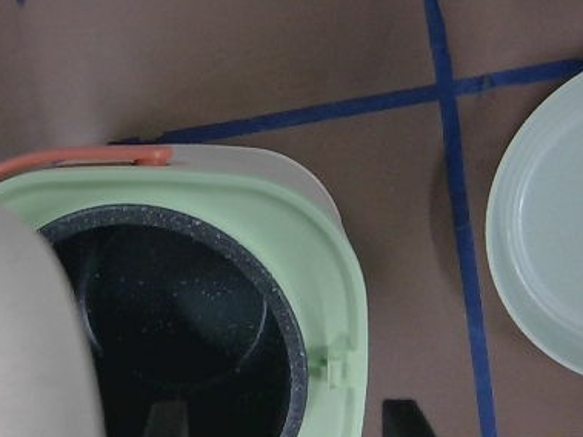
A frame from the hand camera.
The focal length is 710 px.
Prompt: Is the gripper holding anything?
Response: No, the gripper doesn't appear to be holding anything.

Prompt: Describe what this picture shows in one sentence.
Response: An open pale green cooker with a dark speckled inner pot and an orange handle sits on a brown surface marked with blue tape, with part of a pale round plate to the right.

Prompt: What's the as-the-crow-flies distance from the surface at [288, 386] to the dark inner pot seen at [197, 336]? In cm, please.
Response: ~12.1 cm

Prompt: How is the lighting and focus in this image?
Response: Dim lighting, slightly soft focus

Prompt: Tell me the distance from the viewpoint to the dark inner pot seen at [197, 336]. In cm, please.
Response: 39.5 cm, roughly.

Prompt: Where along the depth axis is the surface at [316, 331], counting from the camera? In cm, please.
Response: That's 27.8 cm.

